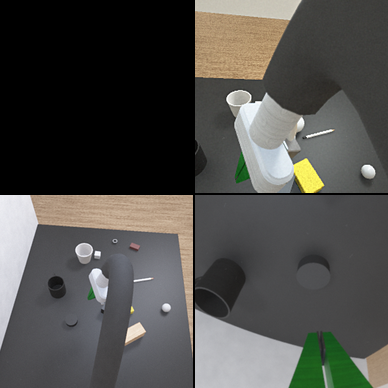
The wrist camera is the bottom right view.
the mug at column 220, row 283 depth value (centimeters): 25.0
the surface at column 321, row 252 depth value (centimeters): 25.7
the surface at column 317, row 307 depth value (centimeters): 35.5
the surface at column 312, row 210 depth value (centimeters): 21.0
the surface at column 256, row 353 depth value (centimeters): 43.6
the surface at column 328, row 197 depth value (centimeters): 19.3
